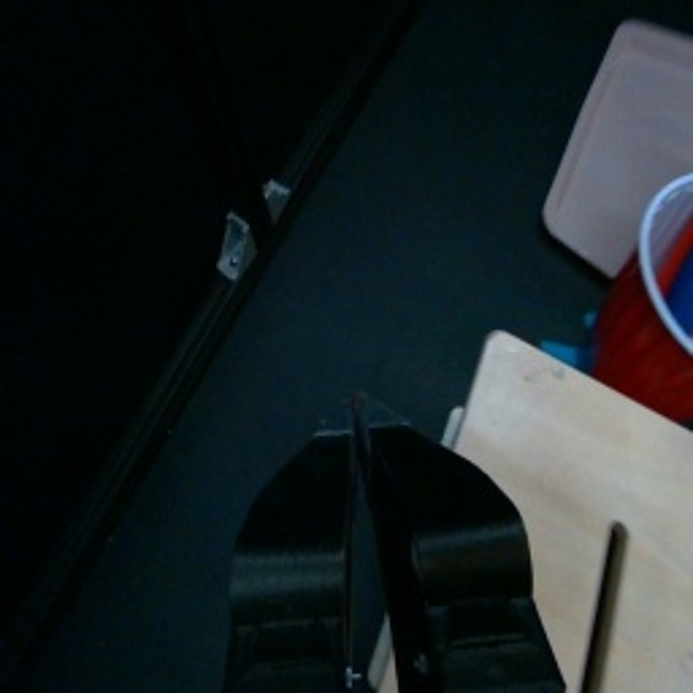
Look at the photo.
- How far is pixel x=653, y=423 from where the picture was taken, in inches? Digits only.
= 7.5
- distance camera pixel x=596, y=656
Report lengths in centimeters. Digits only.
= 17.0
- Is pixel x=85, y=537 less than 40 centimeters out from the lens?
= Yes.
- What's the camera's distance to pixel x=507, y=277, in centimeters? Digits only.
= 32.7
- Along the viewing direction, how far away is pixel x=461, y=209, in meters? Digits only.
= 0.343
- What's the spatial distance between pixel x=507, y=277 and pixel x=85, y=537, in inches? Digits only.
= 13.3
